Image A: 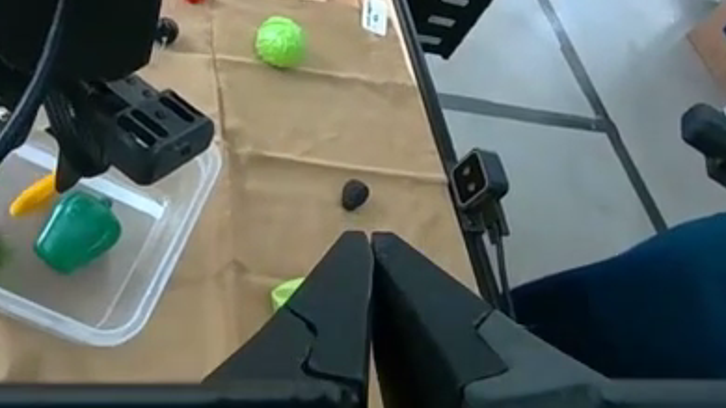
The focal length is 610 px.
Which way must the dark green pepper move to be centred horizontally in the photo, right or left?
right
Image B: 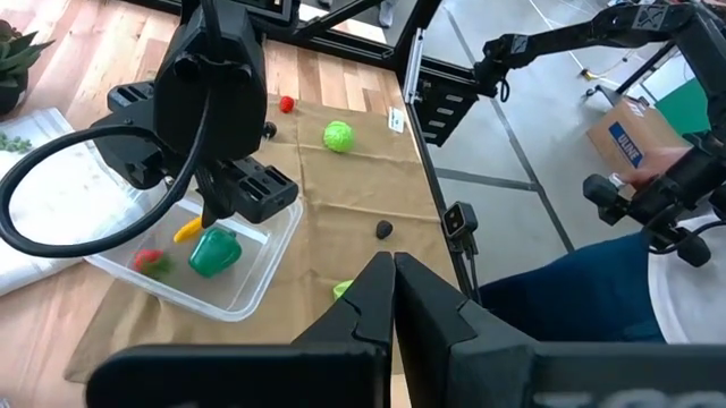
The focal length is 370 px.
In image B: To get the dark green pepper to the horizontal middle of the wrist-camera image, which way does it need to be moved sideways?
right
